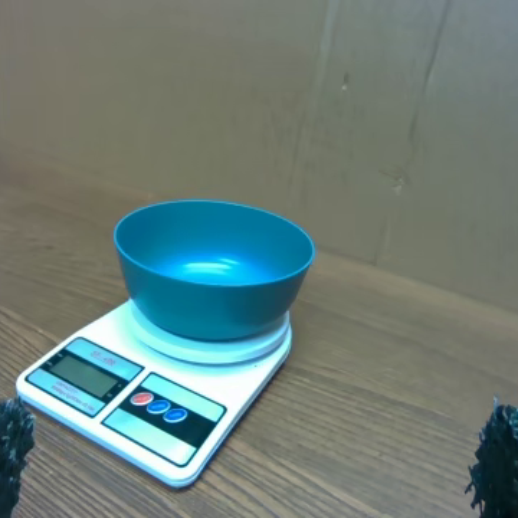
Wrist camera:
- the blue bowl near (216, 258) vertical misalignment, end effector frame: down by 126 millimetres
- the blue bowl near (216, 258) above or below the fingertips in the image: above
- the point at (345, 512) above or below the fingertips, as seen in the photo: below
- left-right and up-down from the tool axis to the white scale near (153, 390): left by 78 millimetres, then down by 156 millimetres
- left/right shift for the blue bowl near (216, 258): left by 46 millimetres
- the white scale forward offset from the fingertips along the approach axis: 193 millimetres
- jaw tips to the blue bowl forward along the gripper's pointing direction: 357 millimetres
